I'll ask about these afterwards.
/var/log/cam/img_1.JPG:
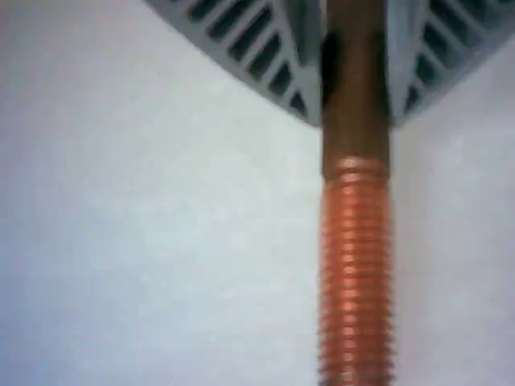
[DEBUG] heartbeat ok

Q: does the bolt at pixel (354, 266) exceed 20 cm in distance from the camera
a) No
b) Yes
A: a) No
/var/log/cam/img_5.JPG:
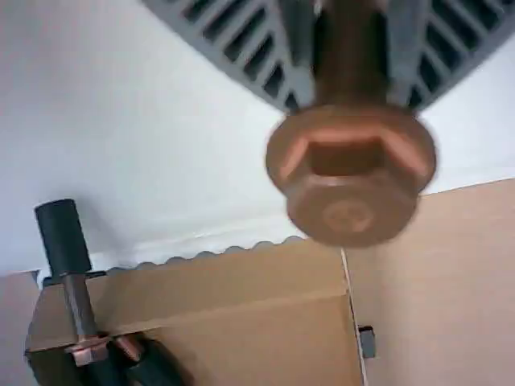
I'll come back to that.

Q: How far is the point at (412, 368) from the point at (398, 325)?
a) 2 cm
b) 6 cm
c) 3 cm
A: c) 3 cm
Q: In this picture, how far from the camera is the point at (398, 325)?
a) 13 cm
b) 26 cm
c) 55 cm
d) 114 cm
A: b) 26 cm
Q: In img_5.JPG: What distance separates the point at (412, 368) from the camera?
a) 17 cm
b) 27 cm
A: b) 27 cm
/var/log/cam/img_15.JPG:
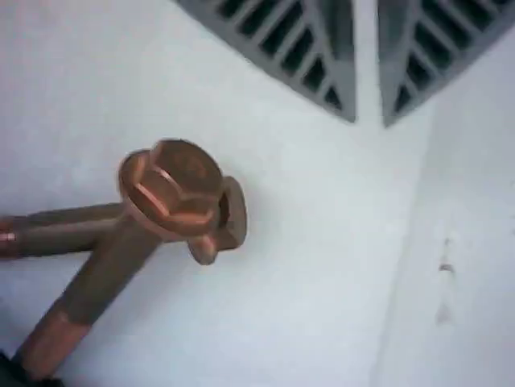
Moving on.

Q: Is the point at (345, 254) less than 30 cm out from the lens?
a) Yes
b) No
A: a) Yes
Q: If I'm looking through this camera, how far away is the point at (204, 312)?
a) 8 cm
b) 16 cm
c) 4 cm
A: b) 16 cm
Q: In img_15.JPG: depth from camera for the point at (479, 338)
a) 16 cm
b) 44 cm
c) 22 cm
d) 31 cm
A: a) 16 cm
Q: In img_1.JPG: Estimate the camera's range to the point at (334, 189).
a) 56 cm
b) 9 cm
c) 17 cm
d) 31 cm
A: b) 9 cm
